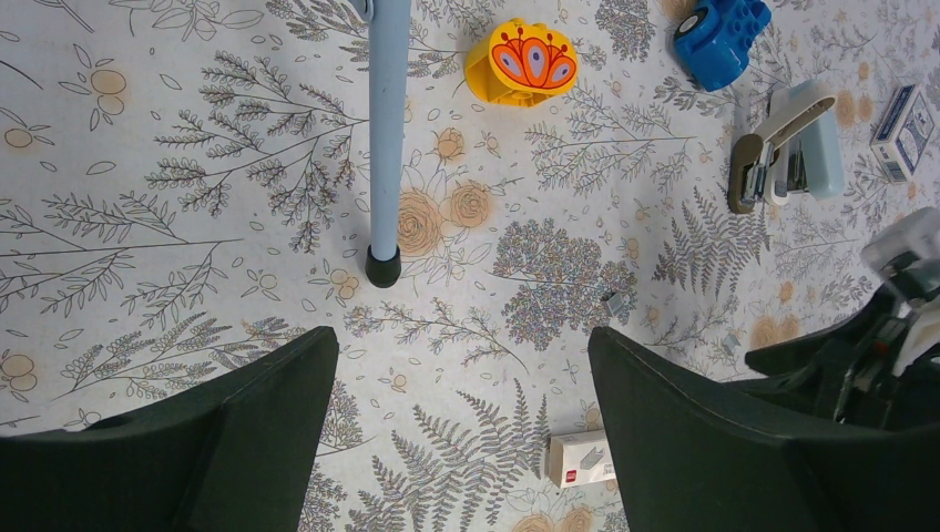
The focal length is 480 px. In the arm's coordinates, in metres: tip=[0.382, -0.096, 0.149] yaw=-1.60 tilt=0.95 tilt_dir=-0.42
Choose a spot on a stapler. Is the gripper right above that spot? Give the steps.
Stapler: pixel (785, 157)
Spot straight below the gripper: (355, 299)
Error right in the image ≈ 0.366 m
Error up in the image ≈ 0.113 m
Image right, in the arm's axes = (cos(yaw), sin(yaw)) = (cos(-1.60), sin(-1.60)) = (-0.029, -1.000)
Image up, in the arm's axes = (-sin(yaw), cos(yaw)) = (1.000, -0.029)
Move = error right × image right + error up × image up = 0.366 × (-0.029, -1.000) + 0.113 × (1.000, -0.029) = (0.102, -0.369) m
Target = tip + move = (0.382, -0.096) + (0.102, -0.369) = (0.484, -0.465) m
Length of the move = √(0.102² + (-0.369)²) = 0.383 m
Lined up (within 0.02 m)? 0.383 ≥ 0.02, so no
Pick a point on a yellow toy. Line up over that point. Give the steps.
Yellow toy: pixel (520, 69)
Spot straight below the gripper: (355, 299)
Error right in the image ≈ 0.087 m
Error up in the image ≈ 0.134 m
Image right, in the arm's axes = (cos(yaw), sin(yaw)) = (cos(-1.60), sin(-1.60)) = (-0.029, -1.000)
Image up, in the arm's axes = (-sin(yaw), cos(yaw)) = (1.000, -0.029)
Move = error right × image right + error up × image up = 0.087 × (-0.029, -1.000) + 0.134 × (1.000, -0.029) = (0.131, -0.091) m
Target = tip + move = (0.382, -0.096) + (0.131, -0.091) = (0.513, -0.187) m
Length of the move = √(0.131² + (-0.091)²) = 0.160 m
Lined up to begin with (within 0.02 m)? 0.160 ≥ 0.02, so no
